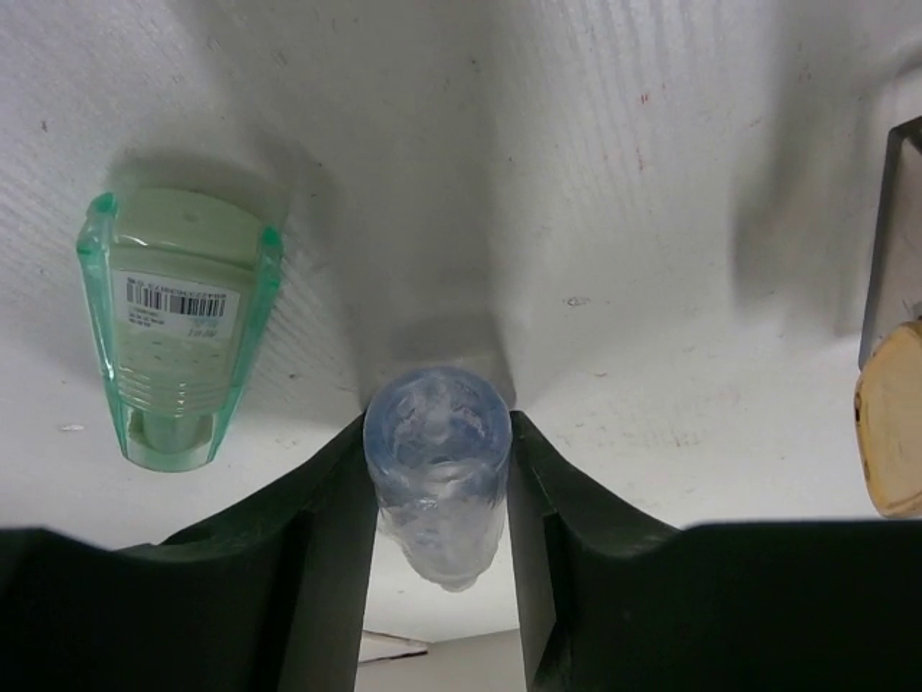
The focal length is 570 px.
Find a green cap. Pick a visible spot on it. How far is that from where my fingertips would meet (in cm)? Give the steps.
Where the fingertips would meet: at (443, 423), depth: about 14.9 cm
Green cap: at (180, 325), depth: about 8.7 cm
Ahead = object depth - fingertip depth = 8.7 - 14.9 = -6.2 cm
Right of the fingertips: about -3.8 cm
Down from the fingertips: about -2.3 cm
Total distance = sqrt(ahead^2 + right^2 + down^2) = sqrt((-6.2)^2 + (-3.8)^2 + (-2.3)^2) = 7.6 cm
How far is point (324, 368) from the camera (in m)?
0.126
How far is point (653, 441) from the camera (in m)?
0.180
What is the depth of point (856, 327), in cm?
13.4
